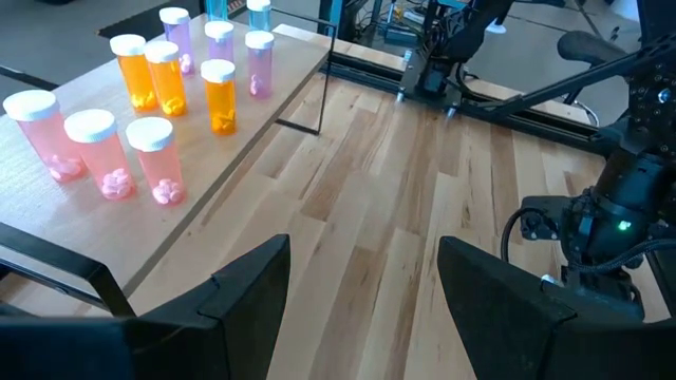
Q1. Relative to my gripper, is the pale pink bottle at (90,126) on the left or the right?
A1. left

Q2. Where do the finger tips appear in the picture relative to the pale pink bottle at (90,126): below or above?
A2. below

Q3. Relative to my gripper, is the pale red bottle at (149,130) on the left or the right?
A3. left

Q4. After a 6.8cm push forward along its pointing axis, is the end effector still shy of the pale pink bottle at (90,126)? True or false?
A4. true

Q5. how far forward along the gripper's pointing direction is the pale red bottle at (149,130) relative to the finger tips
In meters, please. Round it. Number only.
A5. 0.11

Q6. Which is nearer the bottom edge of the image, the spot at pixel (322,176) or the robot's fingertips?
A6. the robot's fingertips

